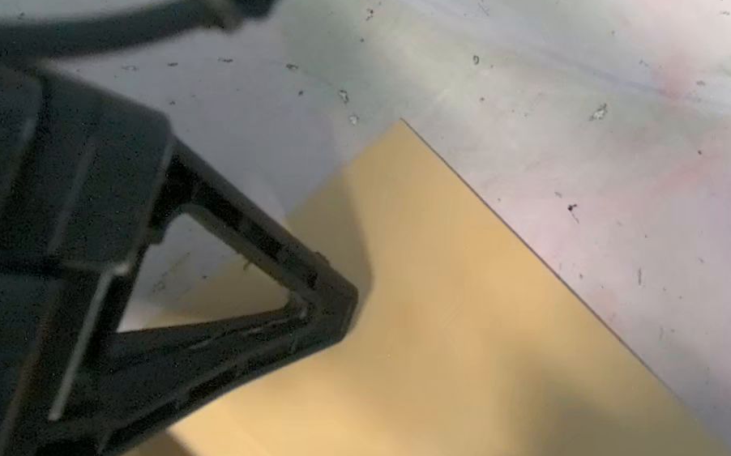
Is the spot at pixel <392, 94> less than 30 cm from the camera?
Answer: yes
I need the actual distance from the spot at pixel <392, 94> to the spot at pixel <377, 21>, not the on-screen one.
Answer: 3.0 cm
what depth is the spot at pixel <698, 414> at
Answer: 14.5 cm
